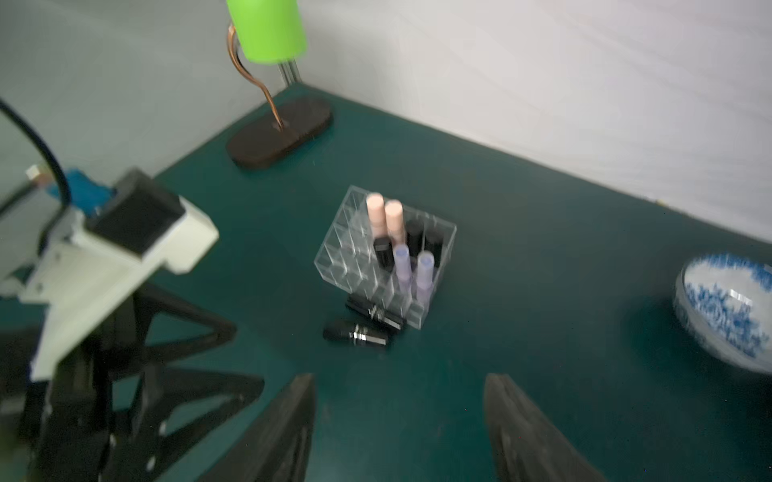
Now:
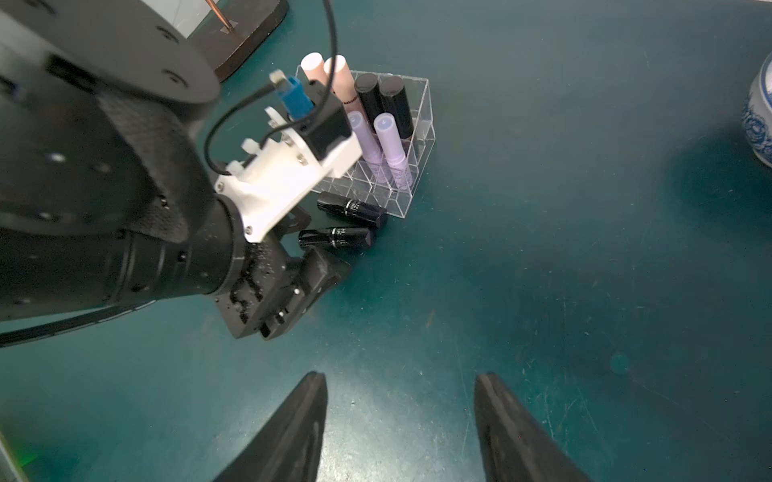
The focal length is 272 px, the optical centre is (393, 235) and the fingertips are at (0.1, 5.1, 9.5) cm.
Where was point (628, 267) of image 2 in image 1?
[600, 404]
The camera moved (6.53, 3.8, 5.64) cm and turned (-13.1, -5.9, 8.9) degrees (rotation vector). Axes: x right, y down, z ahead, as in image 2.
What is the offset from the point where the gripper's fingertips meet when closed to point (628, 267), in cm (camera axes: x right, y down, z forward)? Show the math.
Match in image 1: (600, 404)
Lens distortion: small, but non-square pixels can throw off triangulation
Depth ~ 22.3 cm
Right of the camera = (x - centre x) * depth / focal length = (628 - 393) * 22.3 / 272 = 19.3 cm
Down from the camera = (y - centre y) * depth / focal length = (267 - 235) * 22.3 / 272 = 2.6 cm
From the fingertips = (right, down, depth) - fingertips = (19.3, 2.6, 22.3) - (0.1, 5.1, 9.5) = (19.2, -2.5, 12.8) cm
Would the fingertips close on that exact spot? no
